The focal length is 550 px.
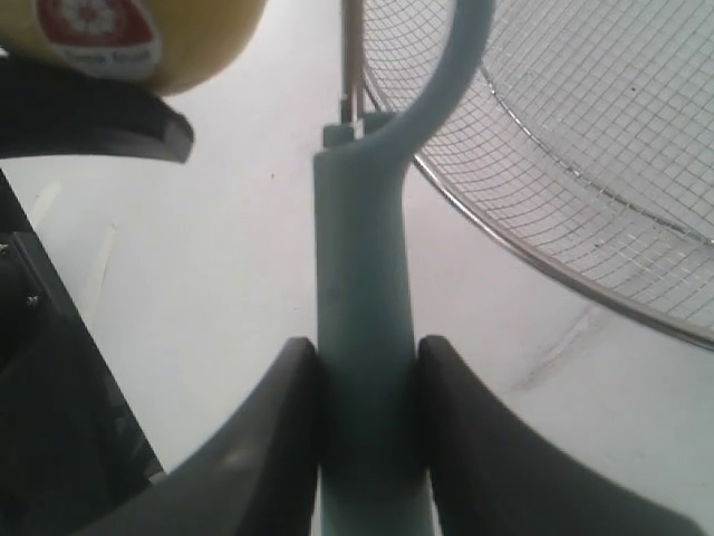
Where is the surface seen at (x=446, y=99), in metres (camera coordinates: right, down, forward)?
(0.019, -0.030, 0.115)

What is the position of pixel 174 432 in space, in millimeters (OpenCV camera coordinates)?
(-115, 119, 353)

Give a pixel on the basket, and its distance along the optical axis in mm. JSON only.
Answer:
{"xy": [558, 145], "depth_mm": 263}

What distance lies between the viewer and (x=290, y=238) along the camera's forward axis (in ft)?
1.089

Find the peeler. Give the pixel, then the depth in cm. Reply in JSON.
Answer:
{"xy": [363, 335], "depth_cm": 10.3}

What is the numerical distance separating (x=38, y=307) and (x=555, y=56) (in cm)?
39.7

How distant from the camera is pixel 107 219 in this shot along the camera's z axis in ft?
1.396

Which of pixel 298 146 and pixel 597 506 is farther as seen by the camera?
pixel 298 146

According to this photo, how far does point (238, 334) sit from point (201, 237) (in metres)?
0.075

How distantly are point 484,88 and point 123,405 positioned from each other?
1.193 feet

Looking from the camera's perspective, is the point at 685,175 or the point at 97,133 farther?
the point at 685,175

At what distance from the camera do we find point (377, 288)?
0.105m

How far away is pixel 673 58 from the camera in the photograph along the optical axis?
0.799 ft

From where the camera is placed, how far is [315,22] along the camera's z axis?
1.173 feet

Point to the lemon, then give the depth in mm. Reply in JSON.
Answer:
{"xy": [179, 39], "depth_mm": 83}

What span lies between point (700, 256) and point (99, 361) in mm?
390

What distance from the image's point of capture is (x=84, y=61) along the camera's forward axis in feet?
0.271

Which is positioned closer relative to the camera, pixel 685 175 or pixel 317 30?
pixel 685 175

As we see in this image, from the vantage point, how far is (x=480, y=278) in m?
0.268

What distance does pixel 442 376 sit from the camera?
0.314 feet
